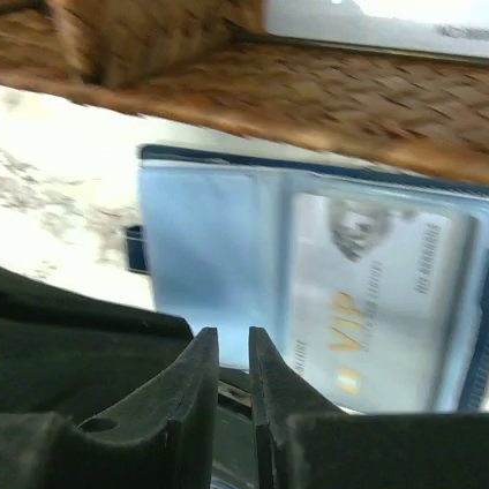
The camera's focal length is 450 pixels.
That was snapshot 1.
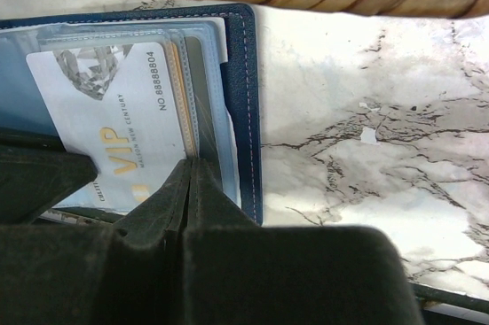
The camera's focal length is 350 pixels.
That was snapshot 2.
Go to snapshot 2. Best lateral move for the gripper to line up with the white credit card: left.
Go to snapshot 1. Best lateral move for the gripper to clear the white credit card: left.
